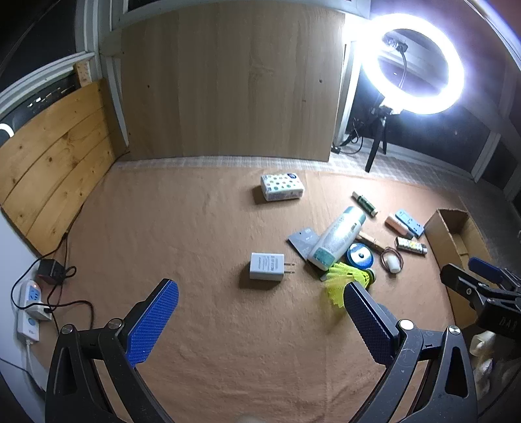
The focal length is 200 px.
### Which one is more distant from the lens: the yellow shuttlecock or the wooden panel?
The wooden panel

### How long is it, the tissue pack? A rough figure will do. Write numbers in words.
Eighty-one millimetres

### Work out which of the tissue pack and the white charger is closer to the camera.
The white charger

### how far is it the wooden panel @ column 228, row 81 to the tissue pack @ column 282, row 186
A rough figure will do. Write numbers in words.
Two hundred seventy millimetres

